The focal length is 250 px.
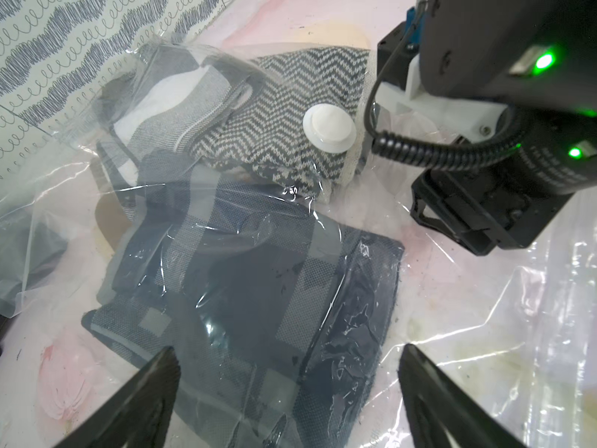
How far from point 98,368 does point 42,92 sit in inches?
17.07

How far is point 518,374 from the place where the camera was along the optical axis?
0.202m

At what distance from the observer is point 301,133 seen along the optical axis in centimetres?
25.8

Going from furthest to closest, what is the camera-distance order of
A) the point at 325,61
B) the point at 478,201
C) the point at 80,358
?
the point at 80,358 > the point at 325,61 > the point at 478,201

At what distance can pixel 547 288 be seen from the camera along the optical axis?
21.4 cm

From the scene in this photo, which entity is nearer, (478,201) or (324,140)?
(478,201)

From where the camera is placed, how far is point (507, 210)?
0.147 metres

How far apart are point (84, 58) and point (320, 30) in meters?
0.406

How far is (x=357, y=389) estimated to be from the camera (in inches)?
8.84

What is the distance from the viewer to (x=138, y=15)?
1.395ft

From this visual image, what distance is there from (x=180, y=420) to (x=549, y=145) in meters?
0.348

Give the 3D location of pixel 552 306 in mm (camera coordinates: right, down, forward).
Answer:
(202, 61, 209)

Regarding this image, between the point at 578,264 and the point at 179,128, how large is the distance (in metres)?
0.410

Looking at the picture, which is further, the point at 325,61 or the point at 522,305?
the point at 325,61

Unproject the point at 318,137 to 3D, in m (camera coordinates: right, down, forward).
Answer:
(0.020, -0.082, 0.253)

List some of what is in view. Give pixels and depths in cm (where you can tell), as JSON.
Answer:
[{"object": "zigzag knit", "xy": [284, 112], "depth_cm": 27.4}, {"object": "blanket", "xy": [264, 271]}]

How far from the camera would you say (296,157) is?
0.255m

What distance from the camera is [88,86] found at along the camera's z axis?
439mm
